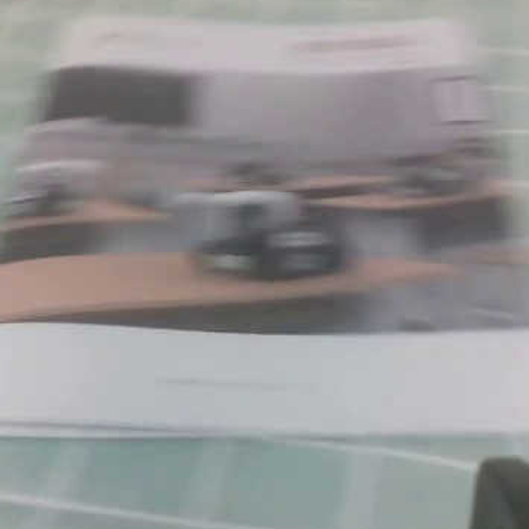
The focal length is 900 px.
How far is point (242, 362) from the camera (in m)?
0.322
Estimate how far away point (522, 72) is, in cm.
45.6
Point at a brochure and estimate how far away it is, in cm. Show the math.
Position in the image: (261, 236)
Opposite edges: (0, 227), (522, 227)
Size in the image = 522 - 0 = 522 px
Real size ≈ 21.5 cm
Depth = focal length · real size / size in the image = 900 · 21.5 / 522 = 37.1 cm
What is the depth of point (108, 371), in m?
0.320
